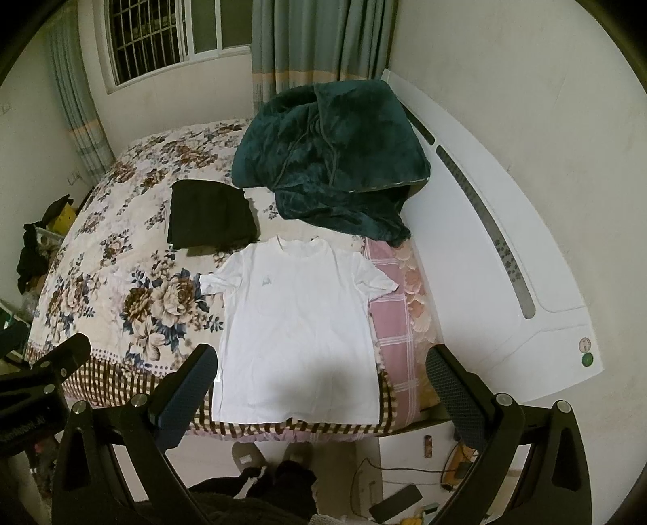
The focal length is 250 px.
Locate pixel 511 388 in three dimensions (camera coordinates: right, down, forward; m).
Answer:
(0.467, 0.270, 0.433)

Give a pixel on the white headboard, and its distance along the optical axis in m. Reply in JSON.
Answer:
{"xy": [505, 258], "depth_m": 0.507}

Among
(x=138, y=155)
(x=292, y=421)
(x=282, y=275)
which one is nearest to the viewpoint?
(x=292, y=421)

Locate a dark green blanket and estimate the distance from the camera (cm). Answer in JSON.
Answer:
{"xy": [331, 157], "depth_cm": 94.9}

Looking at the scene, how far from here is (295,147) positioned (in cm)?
99.1

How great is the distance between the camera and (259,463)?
813 millimetres

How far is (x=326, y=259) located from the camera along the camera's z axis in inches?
33.07

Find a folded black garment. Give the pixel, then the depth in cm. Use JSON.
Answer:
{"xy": [208, 214], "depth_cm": 75.8}

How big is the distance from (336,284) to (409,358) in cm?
32.2

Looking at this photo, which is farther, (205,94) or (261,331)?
(205,94)

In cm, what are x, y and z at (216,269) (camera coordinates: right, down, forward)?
(-34.5, -2.4, 80.4)

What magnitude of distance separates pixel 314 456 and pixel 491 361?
0.79m

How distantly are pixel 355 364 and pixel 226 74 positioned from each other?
6.207ft

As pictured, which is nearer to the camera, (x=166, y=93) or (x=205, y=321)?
(x=205, y=321)

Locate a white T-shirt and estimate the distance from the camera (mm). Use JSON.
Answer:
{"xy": [299, 323], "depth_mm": 711}

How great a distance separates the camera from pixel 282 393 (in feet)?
1.96

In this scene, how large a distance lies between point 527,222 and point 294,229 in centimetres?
75.2

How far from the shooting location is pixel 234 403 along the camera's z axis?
0.58 metres

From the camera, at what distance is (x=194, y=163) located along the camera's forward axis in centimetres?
110.7

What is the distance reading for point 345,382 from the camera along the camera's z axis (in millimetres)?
624

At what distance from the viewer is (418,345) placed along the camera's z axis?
2.387 feet
